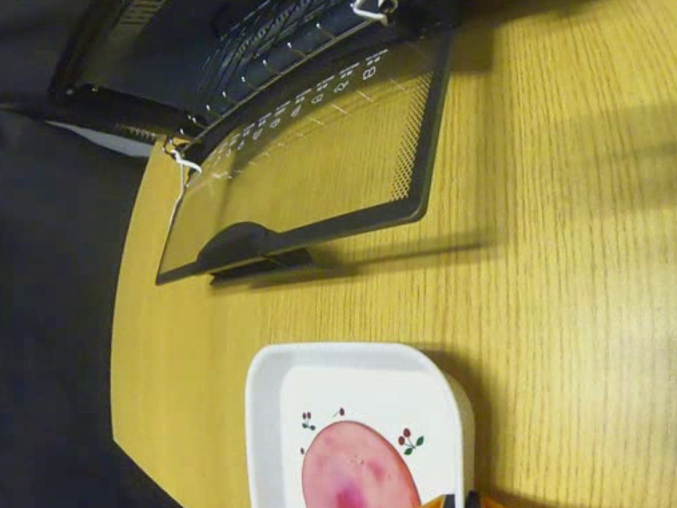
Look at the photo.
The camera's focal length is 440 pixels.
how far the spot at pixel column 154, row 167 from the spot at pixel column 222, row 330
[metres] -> 0.463m
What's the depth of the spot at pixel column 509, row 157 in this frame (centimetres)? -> 16.1cm
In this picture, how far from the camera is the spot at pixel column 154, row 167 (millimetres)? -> 654mm
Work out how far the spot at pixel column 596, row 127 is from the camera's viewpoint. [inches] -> 5.3in
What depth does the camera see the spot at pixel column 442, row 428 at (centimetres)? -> 14.5cm
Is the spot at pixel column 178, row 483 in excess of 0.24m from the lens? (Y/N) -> Y
